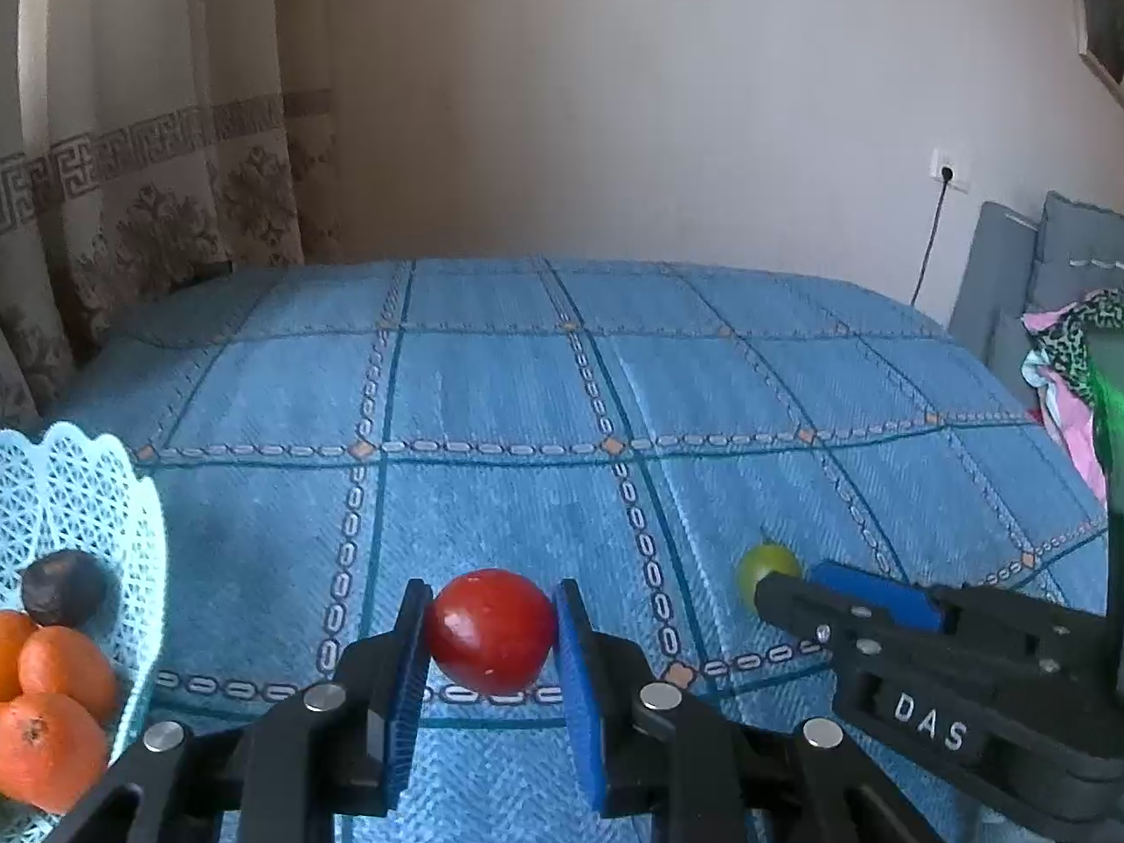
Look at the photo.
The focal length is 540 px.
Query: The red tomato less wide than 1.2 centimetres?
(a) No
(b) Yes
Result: a
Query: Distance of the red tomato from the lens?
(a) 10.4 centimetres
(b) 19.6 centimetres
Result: a
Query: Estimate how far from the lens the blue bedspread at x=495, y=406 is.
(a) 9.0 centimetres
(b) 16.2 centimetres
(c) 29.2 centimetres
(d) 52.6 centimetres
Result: c
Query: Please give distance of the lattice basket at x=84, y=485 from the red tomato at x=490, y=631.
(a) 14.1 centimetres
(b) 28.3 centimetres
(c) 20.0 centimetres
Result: c
